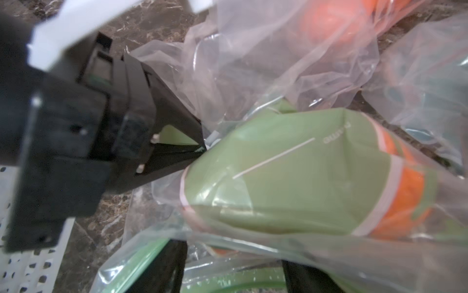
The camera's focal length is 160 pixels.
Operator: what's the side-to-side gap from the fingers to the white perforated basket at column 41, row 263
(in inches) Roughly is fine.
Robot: To be in line with the white perforated basket at column 41, row 263, the fingertips should slide 7 inches left.
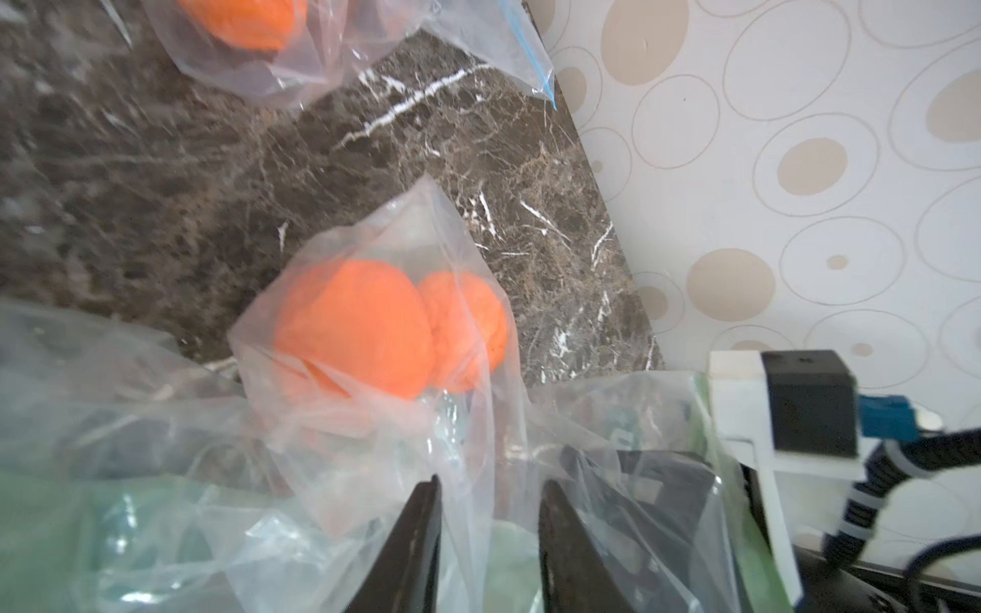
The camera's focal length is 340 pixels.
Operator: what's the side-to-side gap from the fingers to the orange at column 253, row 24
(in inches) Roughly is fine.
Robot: To be in line with the orange at column 253, row 24, the fingertips should slide 4 inches left.
